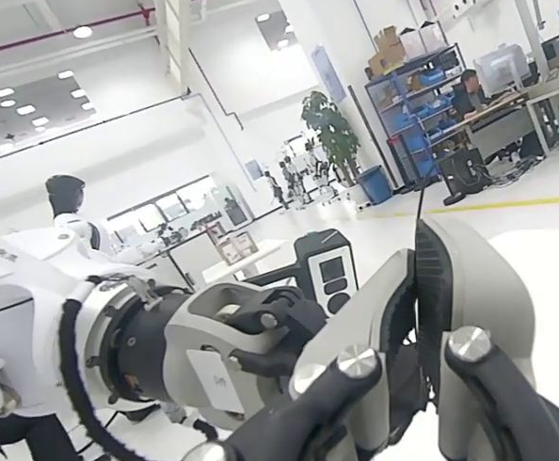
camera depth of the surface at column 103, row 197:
7.35 m
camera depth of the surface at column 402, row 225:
4.08 m
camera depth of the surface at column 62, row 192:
3.08 m
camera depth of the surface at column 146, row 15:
8.14 m
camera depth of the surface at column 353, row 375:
0.08 m
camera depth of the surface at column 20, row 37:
7.68 m
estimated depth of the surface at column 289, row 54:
7.37 m
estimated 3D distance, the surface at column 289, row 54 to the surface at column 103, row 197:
3.62 m
